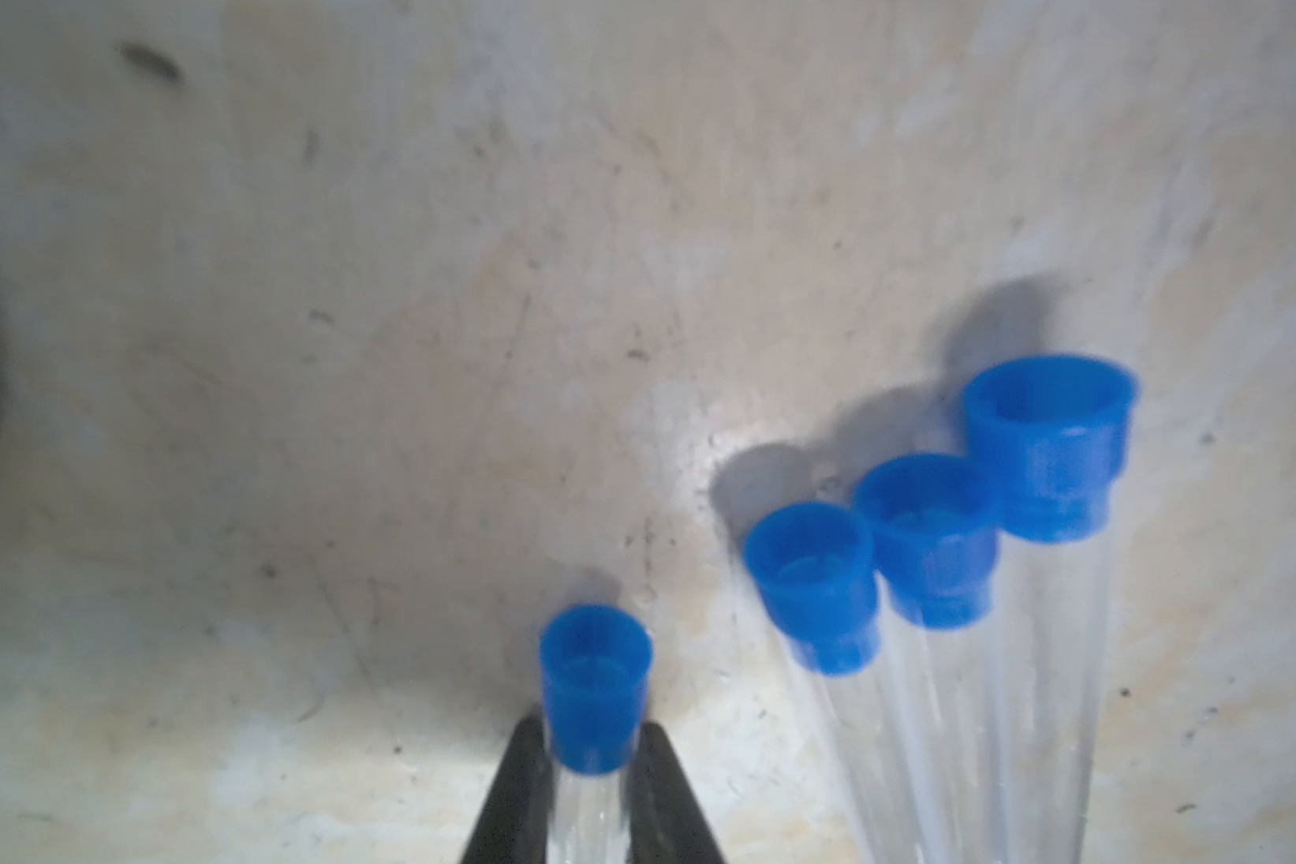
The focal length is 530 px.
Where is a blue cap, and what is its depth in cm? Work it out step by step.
Pixel: (595, 664)
Edge pixels: (542, 690), (647, 690)
Span in pixels = 647 - 542 = 105 px
Real span ≈ 1.5 cm
Depth = focal length × real span / span in pixels = 530 × 1.5 / 105 = 7.6 cm
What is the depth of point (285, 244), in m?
0.054
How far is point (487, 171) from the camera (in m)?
0.053
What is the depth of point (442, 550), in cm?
7.2
